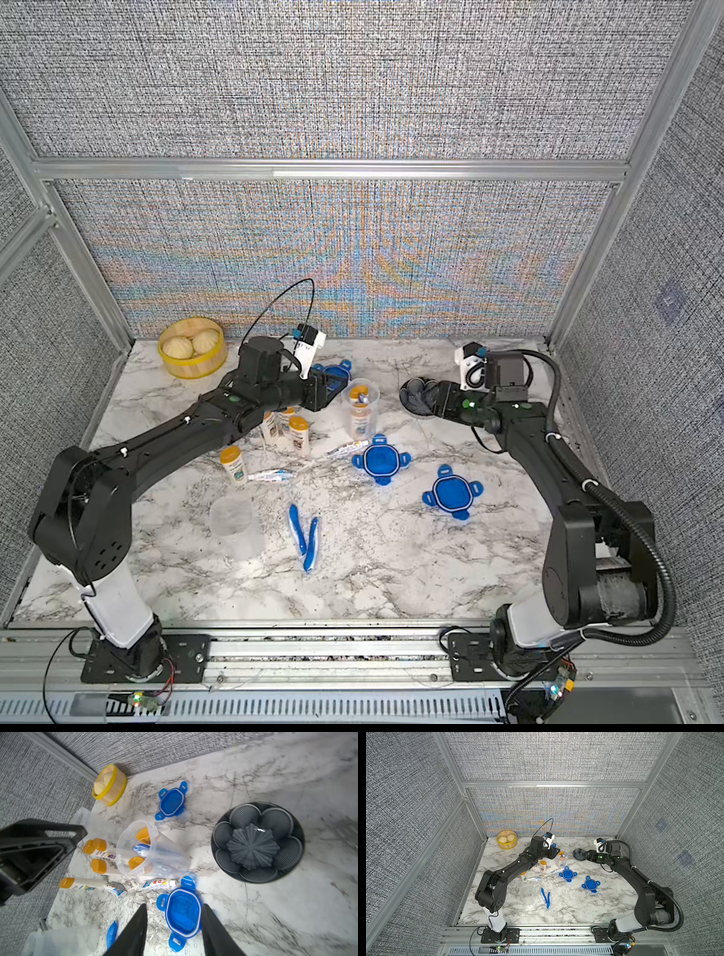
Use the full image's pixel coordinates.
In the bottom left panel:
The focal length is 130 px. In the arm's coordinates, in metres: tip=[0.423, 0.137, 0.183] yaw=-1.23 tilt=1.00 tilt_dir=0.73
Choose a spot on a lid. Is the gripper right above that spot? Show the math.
Lid: pixel (183, 914)
Going straight down, the gripper lands at: (222, 907)
Error right in the image ≈ -0.080 m
Error up in the image ≈ -0.014 m
Image right, in the arm's axes = (cos(yaw), sin(yaw)) = (cos(-1.23), sin(-1.23)) = (0.334, -0.942)
Image up, in the arm's axes = (-sin(yaw), cos(yaw)) = (0.942, 0.334)
Move = error right × image right + error up × image up = -0.080 × (0.334, -0.942) + (-0.014) × (0.942, 0.334) = (-0.040, 0.071) m
Target = tip + move = (0.423, 0.137) + (-0.040, 0.071) = (0.383, 0.208) m
Length of the move = √((-0.040)² + 0.071²) = 0.081 m
Lined up (within 0.02 m)? 0.081 ≥ 0.02, so no
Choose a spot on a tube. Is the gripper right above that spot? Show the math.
Tube: pixel (157, 884)
Going straight down, the gripper lands at: (222, 907)
Error right in the image ≈ -0.138 m
Error up in the image ≈ 0.042 m
Image right, in the arm's axes = (cos(yaw), sin(yaw)) = (cos(-1.23), sin(-1.23)) = (0.334, -0.942)
Image up, in the arm's axes = (-sin(yaw), cos(yaw)) = (0.942, 0.334)
Move = error right × image right + error up × image up = -0.138 × (0.334, -0.942) + 0.042 × (0.942, 0.334) = (-0.007, 0.144) m
Target = tip + move = (0.423, 0.137) + (-0.007, 0.144) = (0.416, 0.281) m
Length of the move = √((-0.007)² + 0.144²) = 0.144 m
Lined up (within 0.02 m)? 0.144 ≥ 0.02, so no
